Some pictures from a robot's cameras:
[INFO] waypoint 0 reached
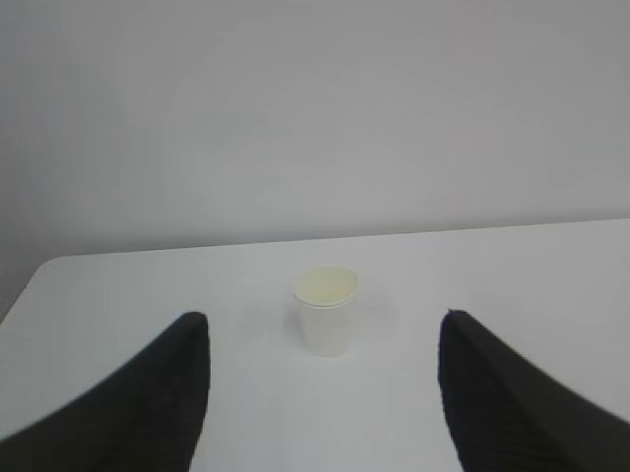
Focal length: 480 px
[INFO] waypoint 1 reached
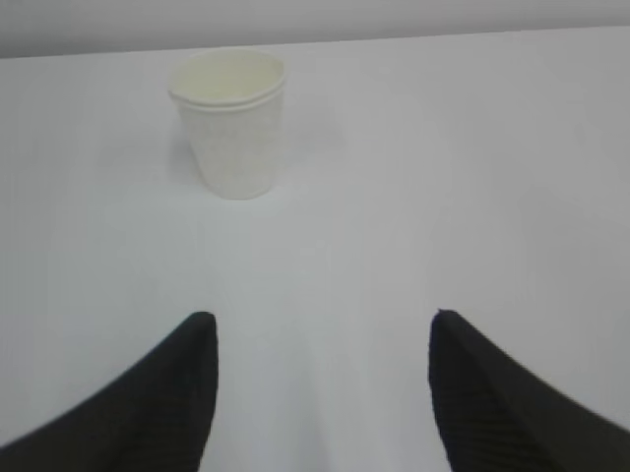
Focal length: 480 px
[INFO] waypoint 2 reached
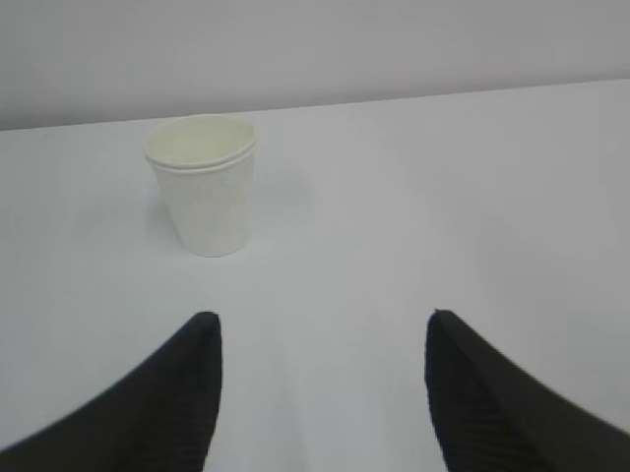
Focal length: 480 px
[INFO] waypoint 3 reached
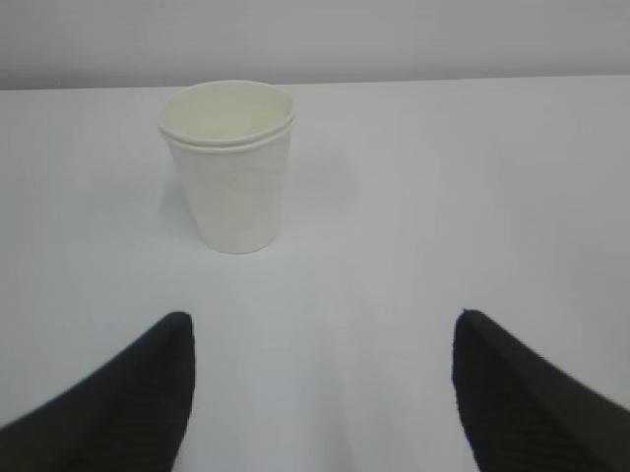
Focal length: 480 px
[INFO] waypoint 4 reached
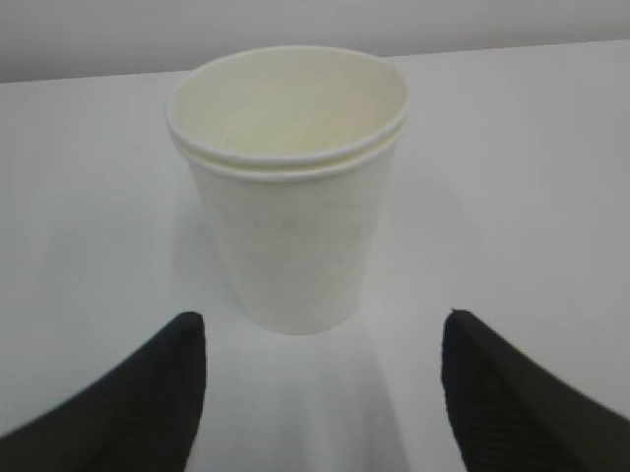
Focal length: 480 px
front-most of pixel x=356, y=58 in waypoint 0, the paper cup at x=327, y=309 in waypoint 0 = the paper cup at x=327, y=309 in waypoint 0
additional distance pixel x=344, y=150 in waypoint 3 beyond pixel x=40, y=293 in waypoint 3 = 0.125 m
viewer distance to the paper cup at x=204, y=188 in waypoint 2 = 0.310 m
